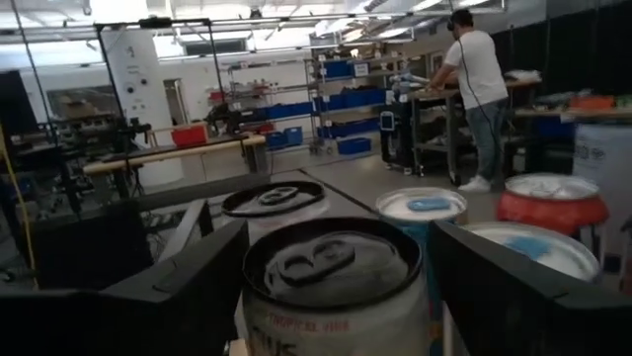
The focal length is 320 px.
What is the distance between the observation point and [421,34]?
5.023m

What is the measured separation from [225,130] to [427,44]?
3.871 metres

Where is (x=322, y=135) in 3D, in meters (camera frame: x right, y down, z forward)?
(0.065, -0.707, 5.037)

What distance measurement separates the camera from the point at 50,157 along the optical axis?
2.168 m

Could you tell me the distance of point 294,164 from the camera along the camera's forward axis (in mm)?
4834

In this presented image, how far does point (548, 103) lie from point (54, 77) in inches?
212.57

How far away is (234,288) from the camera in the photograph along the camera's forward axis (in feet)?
0.290

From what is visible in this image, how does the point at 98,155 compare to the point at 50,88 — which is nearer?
the point at 98,155

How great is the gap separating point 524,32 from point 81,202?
15.418 ft

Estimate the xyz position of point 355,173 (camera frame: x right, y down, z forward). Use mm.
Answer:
(466, -95, 4070)

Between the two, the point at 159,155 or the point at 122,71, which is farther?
the point at 122,71

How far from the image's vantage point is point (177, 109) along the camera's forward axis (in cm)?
414.3

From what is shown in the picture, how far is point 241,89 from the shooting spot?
4.528 meters

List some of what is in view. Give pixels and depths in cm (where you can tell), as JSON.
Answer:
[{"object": "blue-tabbed can", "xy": [422, 206], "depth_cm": 19.5}, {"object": "canned beverage", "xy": [336, 287]}, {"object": "dark-topped can", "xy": [276, 201], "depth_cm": 15.9}]

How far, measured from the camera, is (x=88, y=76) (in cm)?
400.6

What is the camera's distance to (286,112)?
186.25 inches

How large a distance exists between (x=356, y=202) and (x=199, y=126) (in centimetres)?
159.7

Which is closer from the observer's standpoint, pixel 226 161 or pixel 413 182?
pixel 226 161
